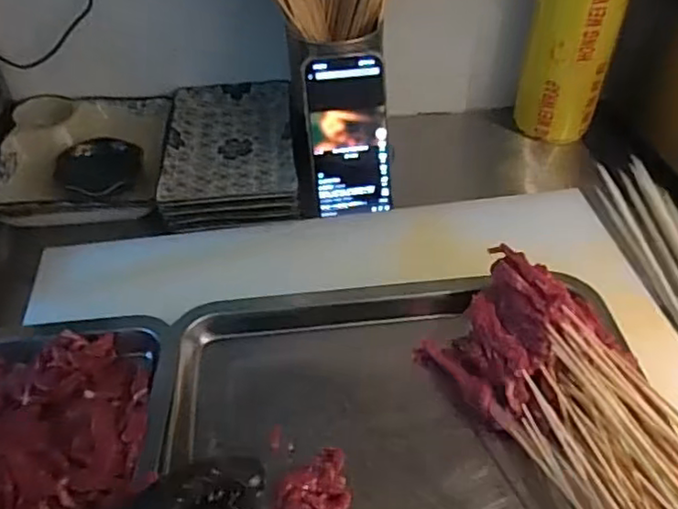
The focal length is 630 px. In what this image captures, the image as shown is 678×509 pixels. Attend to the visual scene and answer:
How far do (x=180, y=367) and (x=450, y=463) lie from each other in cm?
21.1

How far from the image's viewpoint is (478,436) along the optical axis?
44.9 centimetres

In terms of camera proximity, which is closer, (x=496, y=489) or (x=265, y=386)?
(x=496, y=489)

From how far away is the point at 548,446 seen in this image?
412 millimetres

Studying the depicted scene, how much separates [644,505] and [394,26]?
572 millimetres

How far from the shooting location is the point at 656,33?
703 millimetres

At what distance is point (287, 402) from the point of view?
48.4 centimetres

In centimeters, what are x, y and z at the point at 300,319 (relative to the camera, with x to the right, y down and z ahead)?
(-3.2, 5.6, 54.4)

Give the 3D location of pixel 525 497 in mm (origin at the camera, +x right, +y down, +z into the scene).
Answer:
(122, 159, 412)

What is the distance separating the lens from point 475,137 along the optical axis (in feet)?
2.81

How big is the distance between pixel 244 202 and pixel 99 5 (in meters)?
0.26

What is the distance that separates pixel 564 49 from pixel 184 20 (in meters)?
0.40

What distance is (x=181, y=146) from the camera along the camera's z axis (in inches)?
26.00

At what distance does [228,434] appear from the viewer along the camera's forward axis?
1.516 ft

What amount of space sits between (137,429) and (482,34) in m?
0.57

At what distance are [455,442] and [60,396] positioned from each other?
28.4 cm

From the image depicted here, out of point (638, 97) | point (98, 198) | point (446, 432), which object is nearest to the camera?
point (446, 432)

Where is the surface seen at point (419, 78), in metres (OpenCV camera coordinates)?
(0.099, -0.217, 0.773)

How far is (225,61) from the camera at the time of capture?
2.294 ft

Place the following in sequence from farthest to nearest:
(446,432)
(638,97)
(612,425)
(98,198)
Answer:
(638,97) > (98,198) > (446,432) > (612,425)

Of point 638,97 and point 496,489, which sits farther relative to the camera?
point 638,97

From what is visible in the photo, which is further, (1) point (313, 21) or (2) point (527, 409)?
(1) point (313, 21)

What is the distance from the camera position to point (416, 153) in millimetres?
815
